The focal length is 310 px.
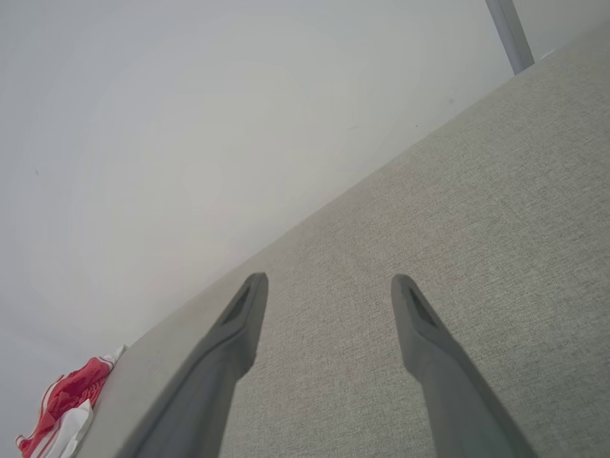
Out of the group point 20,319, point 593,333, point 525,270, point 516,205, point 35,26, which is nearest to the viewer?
point 593,333

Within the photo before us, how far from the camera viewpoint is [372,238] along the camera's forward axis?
0.956 feet

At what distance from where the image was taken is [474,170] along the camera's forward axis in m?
0.26

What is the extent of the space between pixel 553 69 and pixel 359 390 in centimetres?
34.7

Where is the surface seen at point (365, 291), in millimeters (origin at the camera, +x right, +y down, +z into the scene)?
(48, 50, 251)

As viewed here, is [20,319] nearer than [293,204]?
No

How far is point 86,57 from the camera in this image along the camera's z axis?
0.49 meters

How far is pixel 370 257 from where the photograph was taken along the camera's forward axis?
0.27 m

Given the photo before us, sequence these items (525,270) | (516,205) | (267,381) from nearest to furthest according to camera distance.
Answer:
(525,270) < (516,205) < (267,381)

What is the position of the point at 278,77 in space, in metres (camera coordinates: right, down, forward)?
(-0.040, -0.235, 0.489)

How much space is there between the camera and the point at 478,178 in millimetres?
249

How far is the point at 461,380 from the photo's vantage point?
71mm

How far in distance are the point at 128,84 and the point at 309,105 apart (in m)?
0.29

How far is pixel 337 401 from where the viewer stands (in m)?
0.21

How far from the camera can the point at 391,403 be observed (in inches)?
7.10

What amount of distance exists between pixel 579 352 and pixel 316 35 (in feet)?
1.57

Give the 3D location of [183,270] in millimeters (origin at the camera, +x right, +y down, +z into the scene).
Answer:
(-268, 91, 720)

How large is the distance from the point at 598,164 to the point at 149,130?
1.933ft

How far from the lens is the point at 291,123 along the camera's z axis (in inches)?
20.74

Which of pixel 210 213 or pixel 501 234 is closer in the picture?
pixel 501 234

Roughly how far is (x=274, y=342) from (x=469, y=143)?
263 mm

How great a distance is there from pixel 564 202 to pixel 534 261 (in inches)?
1.81

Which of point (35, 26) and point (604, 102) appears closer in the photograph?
point (604, 102)
